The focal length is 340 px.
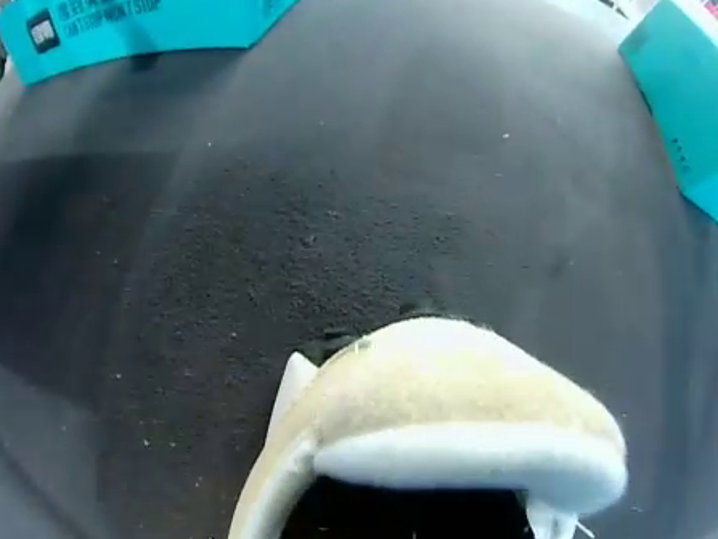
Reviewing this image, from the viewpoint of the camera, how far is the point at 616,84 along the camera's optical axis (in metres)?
0.265

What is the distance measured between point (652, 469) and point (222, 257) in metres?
0.295

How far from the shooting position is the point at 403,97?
7.97 inches

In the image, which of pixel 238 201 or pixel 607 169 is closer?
pixel 238 201

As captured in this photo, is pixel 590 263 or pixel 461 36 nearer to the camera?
pixel 590 263

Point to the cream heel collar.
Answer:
[447, 408]

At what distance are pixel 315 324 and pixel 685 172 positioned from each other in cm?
37.0

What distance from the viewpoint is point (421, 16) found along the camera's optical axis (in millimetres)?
248

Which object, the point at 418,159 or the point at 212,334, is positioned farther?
the point at 418,159

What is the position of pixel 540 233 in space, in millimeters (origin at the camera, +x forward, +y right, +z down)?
(177, 105, -23)

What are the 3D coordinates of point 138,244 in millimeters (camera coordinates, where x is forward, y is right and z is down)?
(156, -121, -17)

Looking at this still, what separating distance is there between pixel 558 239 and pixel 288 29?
0.854 ft

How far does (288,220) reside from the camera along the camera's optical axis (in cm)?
16.6

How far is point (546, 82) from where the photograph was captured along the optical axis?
0.770ft

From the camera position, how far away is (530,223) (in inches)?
7.03

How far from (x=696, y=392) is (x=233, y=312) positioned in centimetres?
32.7

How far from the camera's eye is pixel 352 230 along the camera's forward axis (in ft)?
0.547

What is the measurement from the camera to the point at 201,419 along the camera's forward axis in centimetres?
13.1
